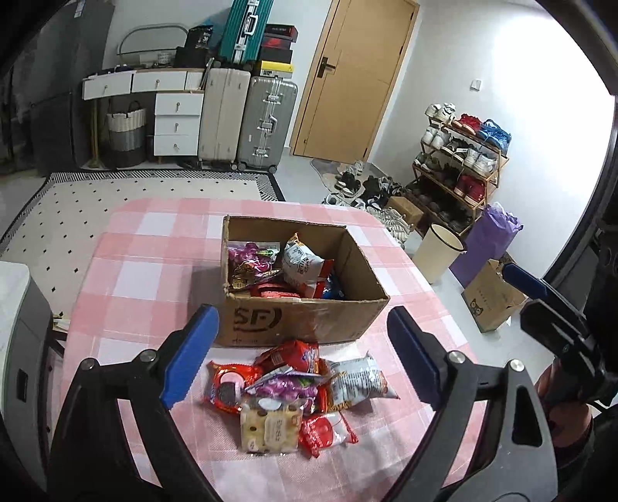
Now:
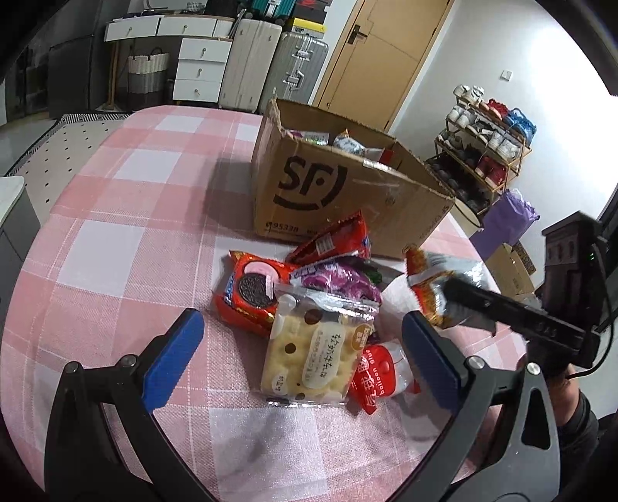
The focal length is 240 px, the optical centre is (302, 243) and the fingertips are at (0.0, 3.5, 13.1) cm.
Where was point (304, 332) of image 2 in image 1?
[259, 420]
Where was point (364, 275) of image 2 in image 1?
[298, 381]
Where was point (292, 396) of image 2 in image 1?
[262, 450]
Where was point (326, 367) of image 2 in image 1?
[278, 436]
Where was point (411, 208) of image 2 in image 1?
[345, 315]
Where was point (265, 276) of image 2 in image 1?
[234, 383]
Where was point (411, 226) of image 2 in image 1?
[351, 322]
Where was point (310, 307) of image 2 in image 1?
[259, 408]
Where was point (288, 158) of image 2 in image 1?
[235, 309]
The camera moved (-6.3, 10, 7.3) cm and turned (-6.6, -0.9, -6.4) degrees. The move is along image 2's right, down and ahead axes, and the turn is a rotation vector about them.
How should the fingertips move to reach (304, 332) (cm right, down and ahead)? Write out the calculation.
Same point in image 1: (259, 420)
Lens distortion: too large to triangulate
Depth by eye ≈ 14.4 cm
Right of the camera ≈ 0.2 cm
Down from the camera ≈ 5.6 cm
From the fingertips = (right, down, depth) − fingertips = (0.2, 5.6, 14.4) − (0.0, 3.5, 13.1) = (0.2, 2.1, 1.3) cm
Between the fingers? no
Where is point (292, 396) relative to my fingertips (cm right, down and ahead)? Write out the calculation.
Same point in image 1: (262, 450)
Lens distortion: too large to triangulate
Depth by eye ≈ 13.8 cm
Right of the camera ≈ -0.6 cm
Down from the camera ≈ 10.3 cm
From the fingertips = (right, down, depth) − fingertips = (-0.6, 10.3, 13.8) − (0.0, 3.5, 13.1) = (-0.6, 6.8, 0.7) cm
Between the fingers? no
